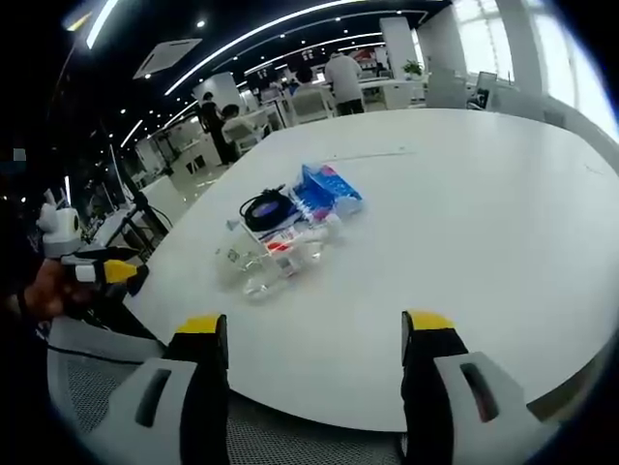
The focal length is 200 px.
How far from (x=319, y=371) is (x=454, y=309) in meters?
0.16

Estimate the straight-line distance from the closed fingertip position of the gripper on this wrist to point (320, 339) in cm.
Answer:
10.4

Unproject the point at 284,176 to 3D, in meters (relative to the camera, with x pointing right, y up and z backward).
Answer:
(-0.078, 0.149, -0.562)

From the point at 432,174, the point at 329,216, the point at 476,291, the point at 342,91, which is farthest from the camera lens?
the point at 342,91

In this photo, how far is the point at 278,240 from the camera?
27.4 cm

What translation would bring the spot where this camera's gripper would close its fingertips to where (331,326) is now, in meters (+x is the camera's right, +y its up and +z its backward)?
(0.010, -0.056, -0.087)

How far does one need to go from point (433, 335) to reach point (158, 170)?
21.060 ft

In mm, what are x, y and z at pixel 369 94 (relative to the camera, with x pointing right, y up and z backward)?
(951, 2233, -2752)

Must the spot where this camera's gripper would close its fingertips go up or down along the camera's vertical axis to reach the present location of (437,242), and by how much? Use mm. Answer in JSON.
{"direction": "up", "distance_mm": 37}

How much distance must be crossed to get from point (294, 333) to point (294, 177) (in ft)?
1.35

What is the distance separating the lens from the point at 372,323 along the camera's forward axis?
0.20 meters

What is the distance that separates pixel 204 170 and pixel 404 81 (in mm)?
4416

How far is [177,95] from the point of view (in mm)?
3952

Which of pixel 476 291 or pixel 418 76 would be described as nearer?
pixel 476 291

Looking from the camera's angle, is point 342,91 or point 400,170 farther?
point 342,91

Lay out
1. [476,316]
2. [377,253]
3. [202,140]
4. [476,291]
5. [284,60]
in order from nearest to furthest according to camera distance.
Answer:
[476,316]
[476,291]
[377,253]
[284,60]
[202,140]

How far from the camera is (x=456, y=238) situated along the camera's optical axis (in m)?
0.24

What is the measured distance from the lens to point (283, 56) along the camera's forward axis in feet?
7.67

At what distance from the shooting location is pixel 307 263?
0.985ft

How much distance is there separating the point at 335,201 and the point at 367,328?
198 millimetres

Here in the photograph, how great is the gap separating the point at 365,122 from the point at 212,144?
3.85 meters

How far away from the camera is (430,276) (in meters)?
0.22

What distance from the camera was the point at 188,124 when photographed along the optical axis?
435.9 cm

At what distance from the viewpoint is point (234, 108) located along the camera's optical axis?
231.8 cm

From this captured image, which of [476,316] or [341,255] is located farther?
[341,255]

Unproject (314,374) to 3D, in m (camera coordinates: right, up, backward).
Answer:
(0.003, -0.152, -0.176)

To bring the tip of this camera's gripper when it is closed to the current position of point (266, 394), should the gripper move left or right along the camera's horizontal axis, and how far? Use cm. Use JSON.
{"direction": "left", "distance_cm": 6.2}
